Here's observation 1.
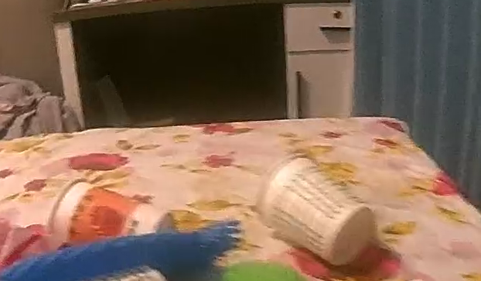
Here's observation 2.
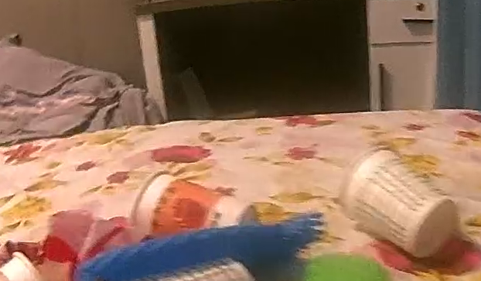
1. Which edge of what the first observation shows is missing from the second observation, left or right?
right
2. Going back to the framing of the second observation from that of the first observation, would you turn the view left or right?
left
